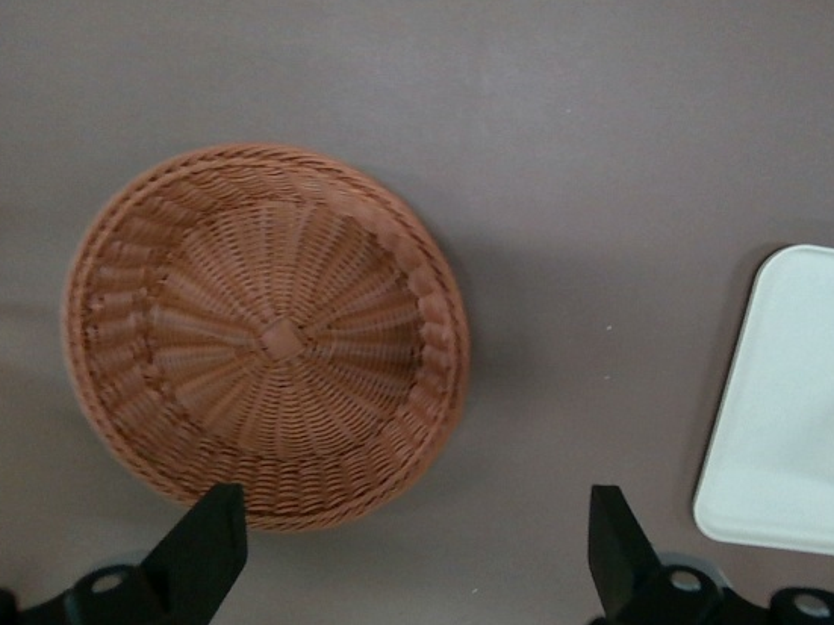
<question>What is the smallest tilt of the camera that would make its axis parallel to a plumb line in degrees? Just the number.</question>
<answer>16</answer>
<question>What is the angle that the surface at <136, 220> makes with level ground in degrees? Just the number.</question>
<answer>57</answer>
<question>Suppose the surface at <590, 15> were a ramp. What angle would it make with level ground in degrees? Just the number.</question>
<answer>0</answer>
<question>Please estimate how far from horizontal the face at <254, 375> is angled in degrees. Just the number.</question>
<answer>5</answer>
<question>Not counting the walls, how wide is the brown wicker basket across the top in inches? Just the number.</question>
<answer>11</answer>
